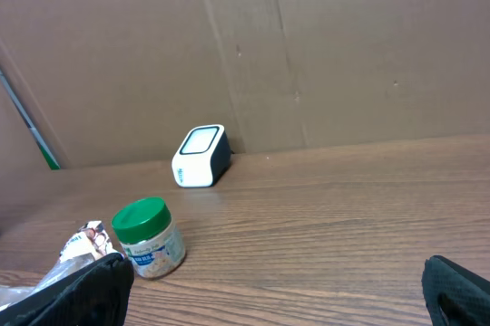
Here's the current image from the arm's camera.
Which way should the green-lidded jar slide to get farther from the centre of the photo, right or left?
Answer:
Left.
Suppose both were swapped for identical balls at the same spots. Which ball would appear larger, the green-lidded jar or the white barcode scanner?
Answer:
The green-lidded jar.
